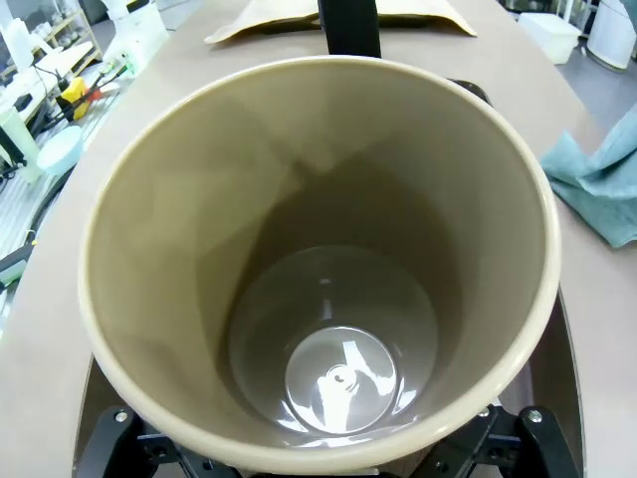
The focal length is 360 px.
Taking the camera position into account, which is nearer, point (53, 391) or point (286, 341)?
point (286, 341)

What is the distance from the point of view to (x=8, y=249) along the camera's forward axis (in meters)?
0.495

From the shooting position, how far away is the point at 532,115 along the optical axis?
0.310m

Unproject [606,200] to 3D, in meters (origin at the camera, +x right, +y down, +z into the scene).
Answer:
(0.233, -0.040, 0.225)

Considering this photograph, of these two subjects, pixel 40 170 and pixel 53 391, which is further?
pixel 40 170

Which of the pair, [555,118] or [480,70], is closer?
[555,118]

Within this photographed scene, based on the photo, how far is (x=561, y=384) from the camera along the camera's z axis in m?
0.157

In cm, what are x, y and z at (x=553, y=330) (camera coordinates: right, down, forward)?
(13.5, 4.6, 17.4)

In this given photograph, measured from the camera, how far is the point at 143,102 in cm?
39.7

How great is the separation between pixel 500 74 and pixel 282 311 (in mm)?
382

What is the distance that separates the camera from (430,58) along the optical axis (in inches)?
14.93

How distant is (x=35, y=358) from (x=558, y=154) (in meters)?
0.473

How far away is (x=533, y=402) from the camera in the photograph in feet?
0.562

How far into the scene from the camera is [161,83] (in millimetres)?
417

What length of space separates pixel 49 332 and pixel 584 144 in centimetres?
52.4

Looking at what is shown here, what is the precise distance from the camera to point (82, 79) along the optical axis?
66.9cm

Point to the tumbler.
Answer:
[318,199]

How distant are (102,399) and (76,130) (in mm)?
609
